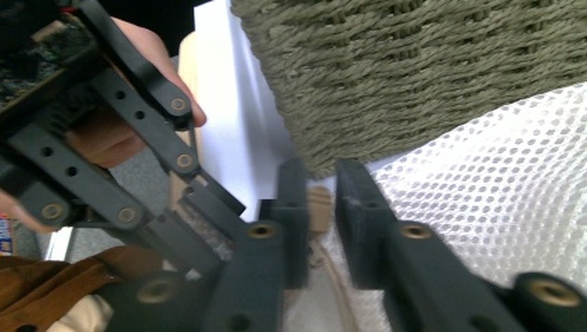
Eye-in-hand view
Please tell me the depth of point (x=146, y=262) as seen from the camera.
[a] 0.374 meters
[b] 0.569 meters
a
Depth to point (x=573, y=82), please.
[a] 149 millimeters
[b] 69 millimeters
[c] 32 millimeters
a
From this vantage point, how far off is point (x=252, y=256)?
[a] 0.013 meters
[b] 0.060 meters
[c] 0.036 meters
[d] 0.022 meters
b
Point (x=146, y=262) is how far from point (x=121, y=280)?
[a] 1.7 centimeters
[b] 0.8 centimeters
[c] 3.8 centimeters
c
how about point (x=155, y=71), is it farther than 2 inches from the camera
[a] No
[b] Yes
b
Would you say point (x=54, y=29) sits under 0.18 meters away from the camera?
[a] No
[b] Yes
b
